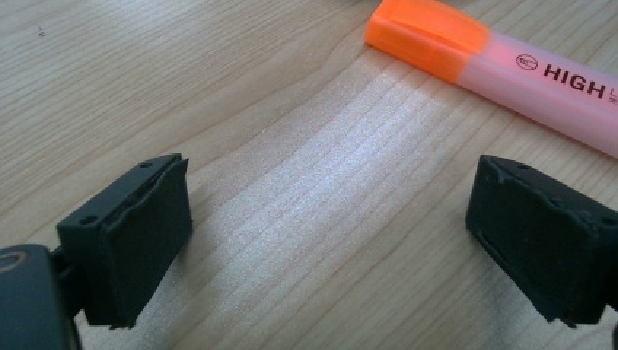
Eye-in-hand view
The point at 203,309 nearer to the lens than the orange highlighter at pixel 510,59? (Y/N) Y
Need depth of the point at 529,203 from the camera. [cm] around 7.1 cm
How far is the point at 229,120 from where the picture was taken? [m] around 0.113 m
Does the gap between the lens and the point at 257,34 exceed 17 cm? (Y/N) N
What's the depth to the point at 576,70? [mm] around 106 mm
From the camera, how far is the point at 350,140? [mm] around 110 mm
